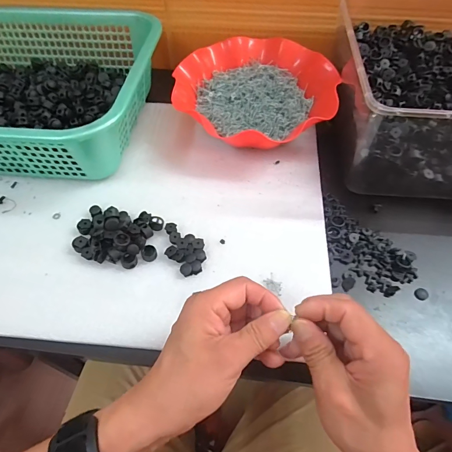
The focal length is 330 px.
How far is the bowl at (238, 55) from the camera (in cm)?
49.0
